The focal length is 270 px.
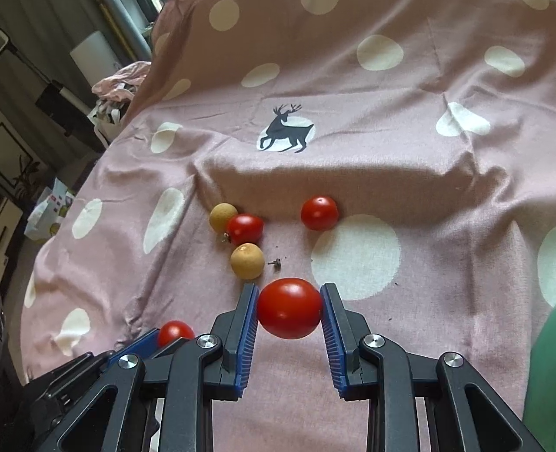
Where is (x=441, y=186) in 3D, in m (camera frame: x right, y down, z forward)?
(0.123, -0.030, 0.173)

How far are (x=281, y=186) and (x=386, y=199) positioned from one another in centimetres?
8.8

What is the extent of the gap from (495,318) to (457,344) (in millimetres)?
29

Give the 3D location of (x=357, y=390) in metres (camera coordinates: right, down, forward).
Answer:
(0.023, 0.049, 0.066)

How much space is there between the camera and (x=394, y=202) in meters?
0.195

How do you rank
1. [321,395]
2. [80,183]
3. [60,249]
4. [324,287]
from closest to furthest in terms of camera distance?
[324,287] < [321,395] < [60,249] < [80,183]

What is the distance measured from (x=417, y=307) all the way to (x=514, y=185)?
0.123 meters

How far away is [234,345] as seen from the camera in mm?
80

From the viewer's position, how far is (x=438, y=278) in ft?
0.524

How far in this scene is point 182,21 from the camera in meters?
0.408

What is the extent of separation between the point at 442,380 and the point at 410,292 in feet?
0.383

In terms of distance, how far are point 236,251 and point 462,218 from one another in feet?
0.569

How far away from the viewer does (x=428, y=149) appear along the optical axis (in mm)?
192

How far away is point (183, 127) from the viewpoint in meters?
0.350

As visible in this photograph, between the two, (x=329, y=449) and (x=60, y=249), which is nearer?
(x=329, y=449)

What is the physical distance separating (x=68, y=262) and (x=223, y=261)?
26.1cm

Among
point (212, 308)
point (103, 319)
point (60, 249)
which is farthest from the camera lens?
point (60, 249)

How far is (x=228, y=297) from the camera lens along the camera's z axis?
20.8 centimetres

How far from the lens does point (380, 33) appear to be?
29.7 centimetres

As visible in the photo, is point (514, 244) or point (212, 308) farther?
point (212, 308)

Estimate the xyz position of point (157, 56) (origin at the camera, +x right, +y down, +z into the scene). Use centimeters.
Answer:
(-26.3, -36.0, 44.9)

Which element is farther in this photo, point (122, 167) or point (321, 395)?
point (122, 167)

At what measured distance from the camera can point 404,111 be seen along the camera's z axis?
0.847 ft
